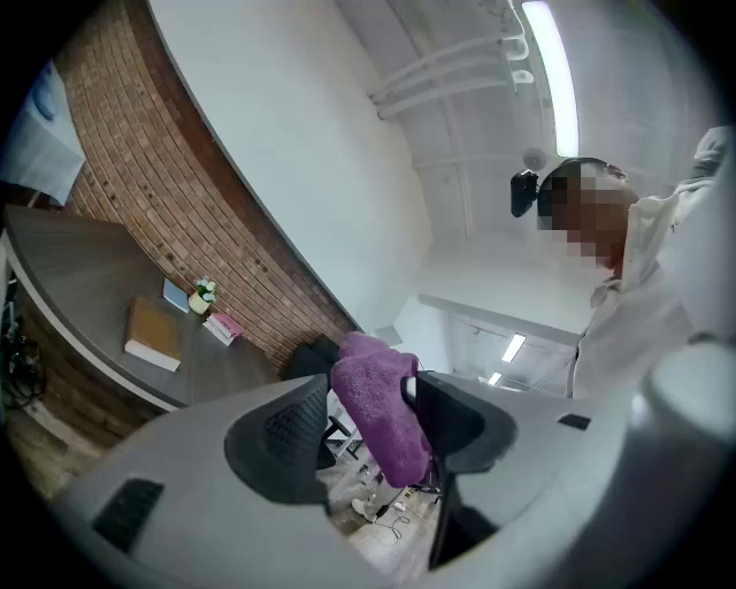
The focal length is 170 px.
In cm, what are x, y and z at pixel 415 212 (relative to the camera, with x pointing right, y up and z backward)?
(53.3, 93.1, -192.4)

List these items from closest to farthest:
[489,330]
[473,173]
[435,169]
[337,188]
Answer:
1. [337,188]
2. [473,173]
3. [435,169]
4. [489,330]

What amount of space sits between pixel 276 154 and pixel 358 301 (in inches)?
49.54

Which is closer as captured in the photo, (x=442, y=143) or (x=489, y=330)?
(x=442, y=143)

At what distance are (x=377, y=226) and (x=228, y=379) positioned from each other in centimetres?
150.0

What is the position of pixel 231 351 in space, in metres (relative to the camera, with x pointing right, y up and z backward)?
(-0.688, -0.302, -0.699)

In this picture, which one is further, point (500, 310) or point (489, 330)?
point (489, 330)

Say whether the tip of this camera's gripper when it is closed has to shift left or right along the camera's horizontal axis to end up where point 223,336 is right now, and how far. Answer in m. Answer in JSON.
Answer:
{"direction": "left", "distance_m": 0.746}

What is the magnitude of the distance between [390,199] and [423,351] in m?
2.49

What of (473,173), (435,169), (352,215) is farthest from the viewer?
(435,169)

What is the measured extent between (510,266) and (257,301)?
2341 millimetres

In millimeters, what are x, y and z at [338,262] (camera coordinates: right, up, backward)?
(-246, 213, -1309)

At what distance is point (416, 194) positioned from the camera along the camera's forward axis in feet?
6.14

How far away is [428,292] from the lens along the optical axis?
6.148 ft

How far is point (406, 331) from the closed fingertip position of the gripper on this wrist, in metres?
1.86

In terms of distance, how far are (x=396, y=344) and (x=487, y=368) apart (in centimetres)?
385.1

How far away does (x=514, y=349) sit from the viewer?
2.65 metres

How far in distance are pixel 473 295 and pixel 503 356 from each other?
2793 mm

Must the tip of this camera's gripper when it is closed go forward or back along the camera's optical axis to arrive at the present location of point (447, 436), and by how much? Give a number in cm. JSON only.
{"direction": "back", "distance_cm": 5.0}

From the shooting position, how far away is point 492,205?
161.8cm

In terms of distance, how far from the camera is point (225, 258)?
85.1cm

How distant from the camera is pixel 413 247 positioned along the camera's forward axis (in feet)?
6.65

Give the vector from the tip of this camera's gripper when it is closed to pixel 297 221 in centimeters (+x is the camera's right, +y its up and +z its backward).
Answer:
(-47.1, 49.0, -89.4)

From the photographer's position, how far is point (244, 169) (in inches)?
27.48

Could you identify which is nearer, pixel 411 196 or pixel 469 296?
pixel 469 296

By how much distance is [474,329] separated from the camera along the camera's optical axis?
320.0cm

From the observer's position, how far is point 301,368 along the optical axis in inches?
48.19
